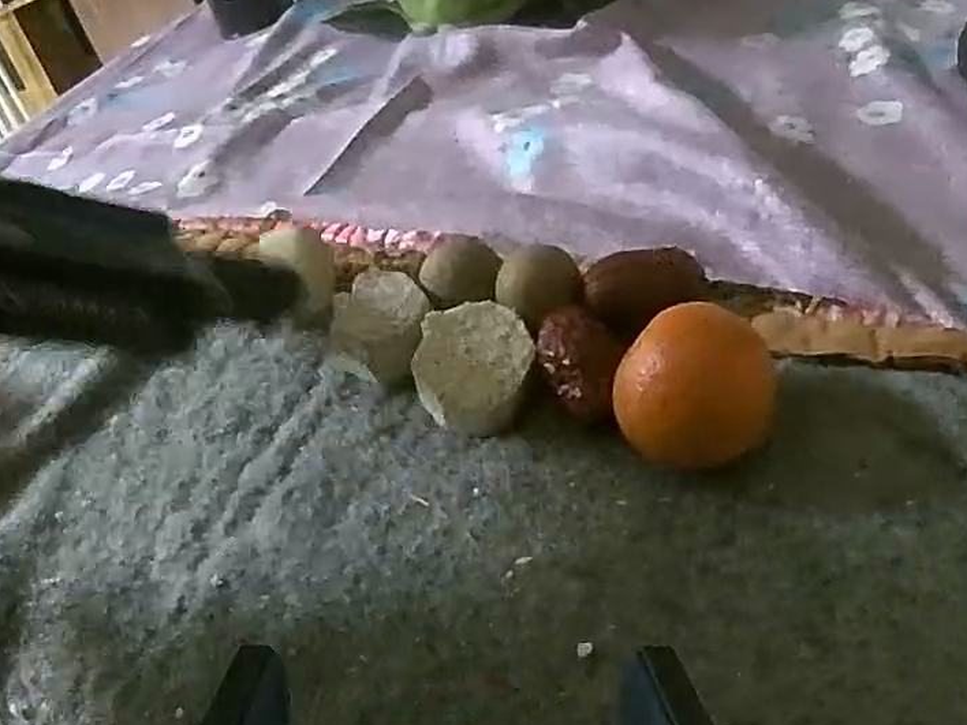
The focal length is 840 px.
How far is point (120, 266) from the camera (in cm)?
15.2
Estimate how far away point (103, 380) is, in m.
0.264
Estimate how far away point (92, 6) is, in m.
1.543
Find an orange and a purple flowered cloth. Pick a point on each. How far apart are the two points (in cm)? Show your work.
Orange: pixel (695, 377), depth ≈ 15.7 cm
Purple flowered cloth: pixel (930, 204), depth ≈ 21.9 cm
Offset in the image plane ≈ 11.8 cm
Depth offset = 21.9 - 15.7 = 6.2 cm
Straight-line distance = √(offset in the image plane² + depth offset²) = √(11.8² + 6.2²) = 13.3 cm
